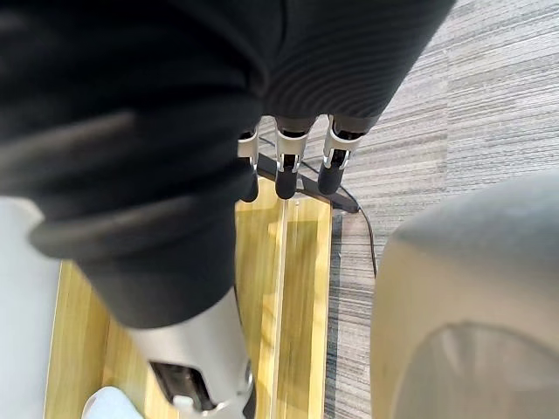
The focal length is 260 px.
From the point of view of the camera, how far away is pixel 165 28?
35 millimetres

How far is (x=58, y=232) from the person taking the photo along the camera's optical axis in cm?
4.7

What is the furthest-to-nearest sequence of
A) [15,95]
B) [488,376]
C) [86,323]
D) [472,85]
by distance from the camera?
[472,85], [86,323], [488,376], [15,95]

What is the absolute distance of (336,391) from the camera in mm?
594

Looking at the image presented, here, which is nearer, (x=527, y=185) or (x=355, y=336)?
(x=527, y=185)

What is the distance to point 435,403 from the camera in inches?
5.27

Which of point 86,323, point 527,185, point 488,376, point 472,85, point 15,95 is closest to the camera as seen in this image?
point 15,95

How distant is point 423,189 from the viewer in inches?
20.67

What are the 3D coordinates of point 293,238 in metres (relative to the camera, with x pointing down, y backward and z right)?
(0.039, -0.577, 0.046)

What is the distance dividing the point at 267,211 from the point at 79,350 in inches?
14.31

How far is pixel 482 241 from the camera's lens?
5.61 inches

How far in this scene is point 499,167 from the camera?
45.3 cm

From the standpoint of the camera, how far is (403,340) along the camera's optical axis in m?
0.158

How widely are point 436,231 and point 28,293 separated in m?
0.527

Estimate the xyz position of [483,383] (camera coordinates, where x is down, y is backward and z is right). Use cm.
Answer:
(7.7, -12.2, 10.0)

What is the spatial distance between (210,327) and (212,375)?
0.044 ft

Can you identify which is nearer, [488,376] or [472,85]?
[488,376]

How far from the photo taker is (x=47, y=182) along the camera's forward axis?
42 mm

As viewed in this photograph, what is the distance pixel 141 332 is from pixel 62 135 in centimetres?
4.1

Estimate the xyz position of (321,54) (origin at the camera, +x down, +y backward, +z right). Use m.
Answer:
(-0.036, -0.056, 0.011)

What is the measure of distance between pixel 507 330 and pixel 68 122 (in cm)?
17.8

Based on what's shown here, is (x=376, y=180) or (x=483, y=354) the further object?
(x=376, y=180)

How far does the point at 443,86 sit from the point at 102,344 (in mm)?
782
